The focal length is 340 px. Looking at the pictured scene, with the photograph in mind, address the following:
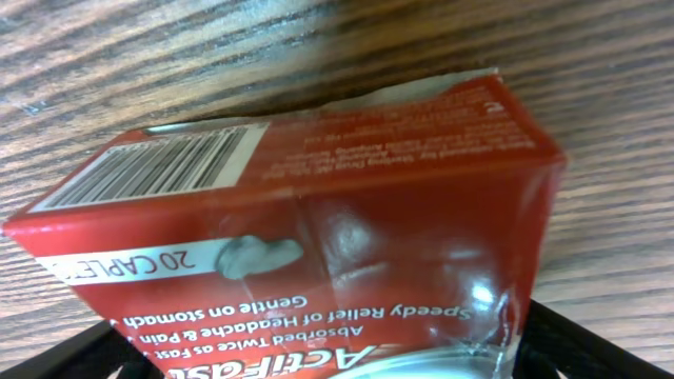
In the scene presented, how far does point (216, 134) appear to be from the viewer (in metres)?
0.06

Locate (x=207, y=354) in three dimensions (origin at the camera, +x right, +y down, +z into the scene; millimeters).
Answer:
(-22, 29, 60)

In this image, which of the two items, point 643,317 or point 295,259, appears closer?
point 295,259

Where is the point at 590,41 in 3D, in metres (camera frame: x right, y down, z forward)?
(0.040, -0.023, 0.053)

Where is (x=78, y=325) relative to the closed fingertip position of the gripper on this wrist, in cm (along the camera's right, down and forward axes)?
(-9.3, 1.6, 2.9)

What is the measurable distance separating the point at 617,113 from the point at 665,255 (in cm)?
4.6

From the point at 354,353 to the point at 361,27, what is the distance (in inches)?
2.16

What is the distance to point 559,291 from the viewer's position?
92mm

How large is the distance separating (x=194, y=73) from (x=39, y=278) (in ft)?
0.31

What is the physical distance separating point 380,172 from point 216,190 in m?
0.02

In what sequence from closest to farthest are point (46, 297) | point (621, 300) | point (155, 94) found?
point (155, 94)
point (621, 300)
point (46, 297)

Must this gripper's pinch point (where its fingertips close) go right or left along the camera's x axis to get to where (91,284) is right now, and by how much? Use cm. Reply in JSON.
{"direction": "left", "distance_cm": 3.6}

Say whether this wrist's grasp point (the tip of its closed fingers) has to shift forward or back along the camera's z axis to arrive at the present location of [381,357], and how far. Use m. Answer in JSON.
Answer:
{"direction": "back", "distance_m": 0.034}

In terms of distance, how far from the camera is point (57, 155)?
0.244 feet

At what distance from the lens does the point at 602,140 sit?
0.209 ft

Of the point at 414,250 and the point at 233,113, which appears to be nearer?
the point at 414,250

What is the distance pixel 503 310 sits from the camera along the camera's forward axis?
0.05 meters

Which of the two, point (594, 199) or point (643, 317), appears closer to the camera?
point (594, 199)

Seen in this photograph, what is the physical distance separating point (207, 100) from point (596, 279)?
103 mm

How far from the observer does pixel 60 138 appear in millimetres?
72

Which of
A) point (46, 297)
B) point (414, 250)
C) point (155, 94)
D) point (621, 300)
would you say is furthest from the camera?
point (46, 297)

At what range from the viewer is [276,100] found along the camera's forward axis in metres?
0.06

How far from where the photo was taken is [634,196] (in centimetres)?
7.1

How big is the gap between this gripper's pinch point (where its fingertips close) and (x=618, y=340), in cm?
9.0

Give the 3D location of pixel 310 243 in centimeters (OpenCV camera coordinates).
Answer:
(-0.3, 0.7, 4.3)

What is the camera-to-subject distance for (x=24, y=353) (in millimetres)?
142
